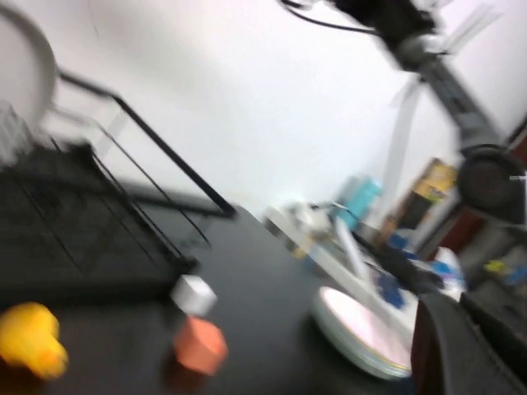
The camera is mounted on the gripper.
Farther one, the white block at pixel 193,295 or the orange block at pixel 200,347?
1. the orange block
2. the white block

2

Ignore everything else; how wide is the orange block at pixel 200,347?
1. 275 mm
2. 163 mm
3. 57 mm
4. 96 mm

3

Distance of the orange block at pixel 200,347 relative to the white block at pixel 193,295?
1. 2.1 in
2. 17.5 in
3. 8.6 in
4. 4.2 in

4

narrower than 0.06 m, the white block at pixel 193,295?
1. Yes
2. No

1

